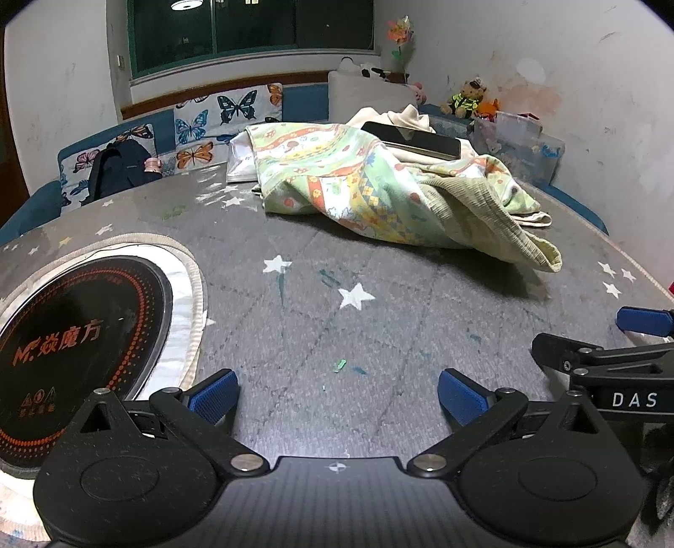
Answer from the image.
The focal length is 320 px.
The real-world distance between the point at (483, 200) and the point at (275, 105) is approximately 170.1 cm.
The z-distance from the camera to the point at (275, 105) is 147.5 cm.
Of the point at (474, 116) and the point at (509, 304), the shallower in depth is the point at (509, 304).
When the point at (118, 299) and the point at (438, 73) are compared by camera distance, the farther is the point at (438, 73).
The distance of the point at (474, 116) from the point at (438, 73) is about 75.8 cm.
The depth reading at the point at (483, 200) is 16.8 cm.
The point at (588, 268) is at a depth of 23.4 cm.
